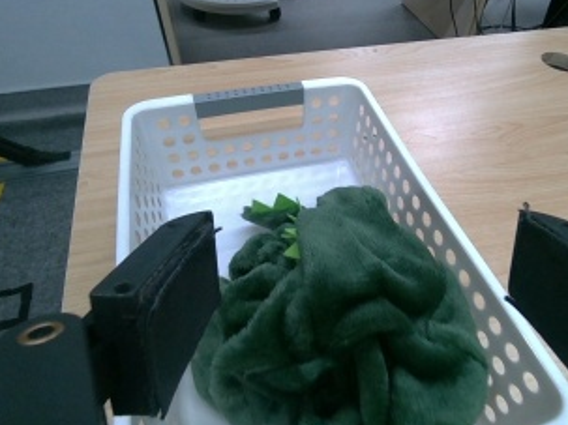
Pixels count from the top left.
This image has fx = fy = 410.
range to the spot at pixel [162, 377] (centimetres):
7
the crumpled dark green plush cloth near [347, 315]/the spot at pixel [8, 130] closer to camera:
crumpled dark green plush cloth near [347, 315]
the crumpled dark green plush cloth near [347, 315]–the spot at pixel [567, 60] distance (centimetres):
50
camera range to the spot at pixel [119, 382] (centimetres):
7
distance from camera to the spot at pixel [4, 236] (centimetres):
108
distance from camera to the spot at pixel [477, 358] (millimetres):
179
